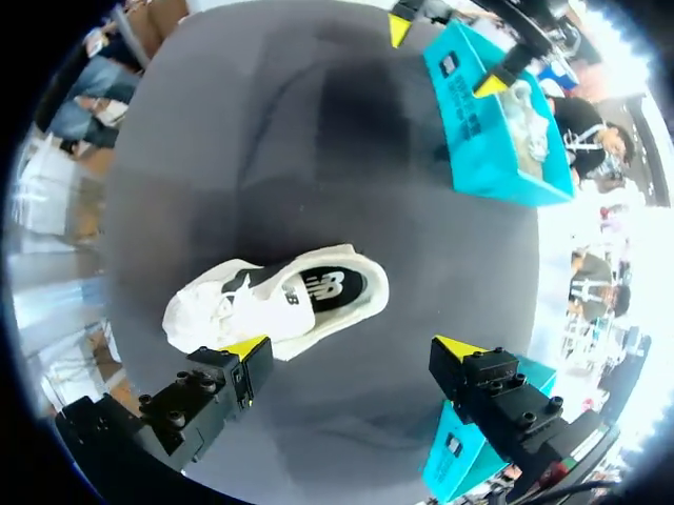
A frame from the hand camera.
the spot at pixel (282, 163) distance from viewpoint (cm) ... 27.9
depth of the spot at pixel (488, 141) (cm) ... 25.6
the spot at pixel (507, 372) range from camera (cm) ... 6.0
